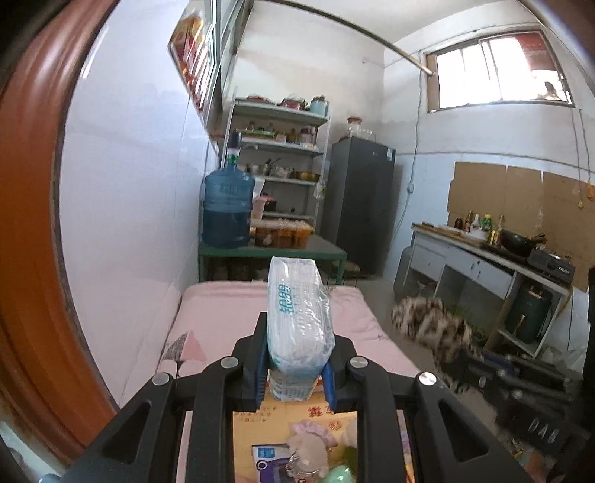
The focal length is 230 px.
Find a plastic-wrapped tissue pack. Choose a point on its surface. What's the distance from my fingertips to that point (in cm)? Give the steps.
Where the fingertips would meet: pixel (294, 319), depth ≈ 13.1 cm
Plastic-wrapped tissue pack: pixel (295, 323), depth ≈ 8.4 cm
Forward = object depth − fingertip depth = 8.4 − 13.1 = -4.7 cm
Right of the fingertips ≈ 0.0 cm
Down from the fingertips ≈ -1.1 cm
Straight-line distance = √(forward² + right² + down²) = √((-4.7)² + 0.0² + (-1.1)²) = 4.8 cm
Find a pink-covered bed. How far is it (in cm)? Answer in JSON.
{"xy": [231, 308], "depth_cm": 57.1}
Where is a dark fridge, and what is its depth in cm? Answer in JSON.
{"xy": [359, 200], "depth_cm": 219.7}
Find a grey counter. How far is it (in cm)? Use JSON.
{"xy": [464, 260], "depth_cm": 106.6}
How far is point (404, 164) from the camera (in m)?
2.197
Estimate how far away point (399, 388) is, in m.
0.065
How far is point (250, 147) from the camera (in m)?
2.130
